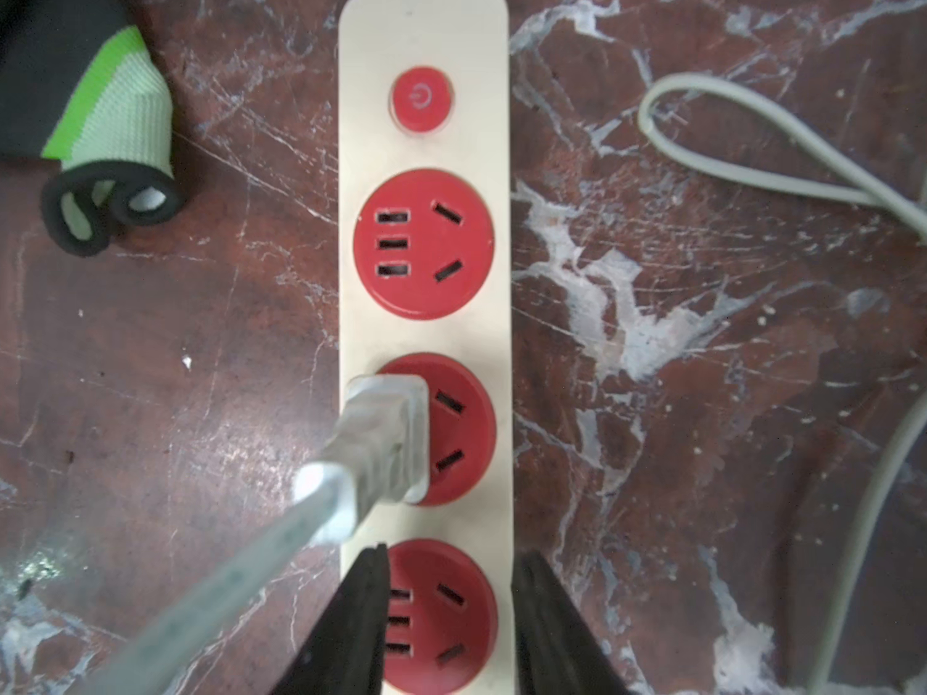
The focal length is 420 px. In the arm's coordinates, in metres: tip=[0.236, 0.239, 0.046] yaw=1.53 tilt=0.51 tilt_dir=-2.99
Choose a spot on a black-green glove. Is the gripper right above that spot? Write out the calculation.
Black-green glove: at (61, 82)
Going straight down, the gripper lands at: (453, 545)
Offset right in the image ≈ -0.133 m
Offset up in the image ≈ 0.128 m
Image right, in the arm's axes = (cos(yaw), sin(yaw)) = (cos(1.53), sin(1.53)) = (0.041, 0.999)
Image up, in the arm's axes = (-sin(yaw), cos(yaw)) = (-0.999, 0.041)
Move = offset right * image right + offset up * image up = -0.133 * (0.041, 0.999) + 0.128 * (-0.999, 0.041) = (-0.133, -0.128) m
Target = tip + move = (0.236, 0.239) + (-0.133, -0.128) = (0.103, 0.111) m
Distance to move = sqrt((-0.133)^2 + (-0.128)^2) = 0.185 m
Lined up (within 0.02 m)? 0.185 >= 0.02, so no
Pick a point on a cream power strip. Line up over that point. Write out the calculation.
Cream power strip: at (423, 31)
Going straight down, the gripper lands at: (453, 545)
Offset right in the image ≈ -0.009 m
Offset up in the image ≈ 0.124 m
Image right, in the arm's axes = (cos(yaw), sin(yaw)) = (cos(1.53), sin(1.53)) = (0.041, 0.999)
Image up, in the arm's axes = (-sin(yaw), cos(yaw)) = (-0.999, 0.041)
Move = offset right * image right + offset up * image up = -0.009 * (0.041, 0.999) + 0.124 * (-0.999, 0.041) = (-0.124, -0.004) m
Target = tip + move = (0.236, 0.239) + (-0.124, -0.004) = (0.112, 0.235) m
Distance to move = sqrt((-0.124)^2 + (-0.004)^2) = 0.124 m
Lined up already (within 0.02 m)? 0.124 >= 0.02, so no
